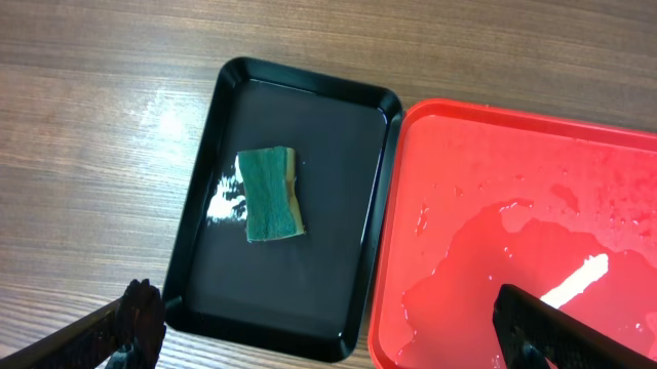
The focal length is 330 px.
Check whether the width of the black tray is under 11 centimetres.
No.
